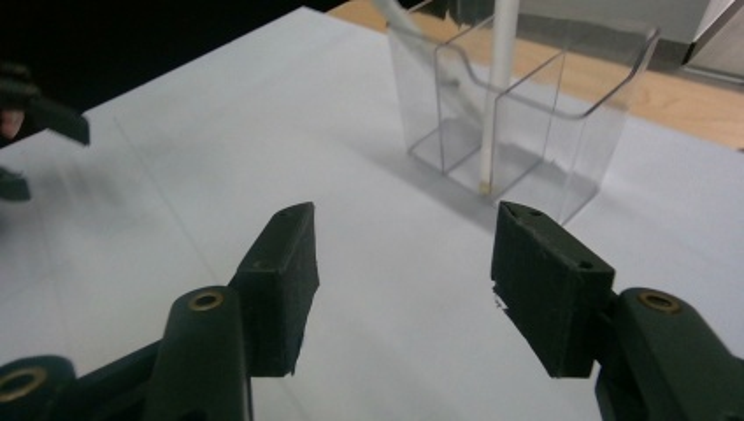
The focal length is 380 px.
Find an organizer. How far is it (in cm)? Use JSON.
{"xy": [558, 114], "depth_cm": 16.7}
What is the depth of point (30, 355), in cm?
23.6
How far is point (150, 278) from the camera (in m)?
0.26
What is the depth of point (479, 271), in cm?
21.9
